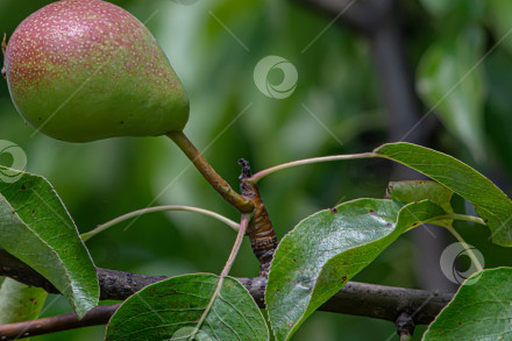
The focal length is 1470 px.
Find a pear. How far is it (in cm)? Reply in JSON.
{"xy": [91, 75], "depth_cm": 38.9}
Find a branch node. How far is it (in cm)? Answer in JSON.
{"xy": [258, 222], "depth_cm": 41.1}
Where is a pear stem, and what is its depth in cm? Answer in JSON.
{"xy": [211, 173], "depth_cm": 40.0}
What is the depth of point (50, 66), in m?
0.388
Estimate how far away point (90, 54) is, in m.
0.391
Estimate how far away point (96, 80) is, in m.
0.390
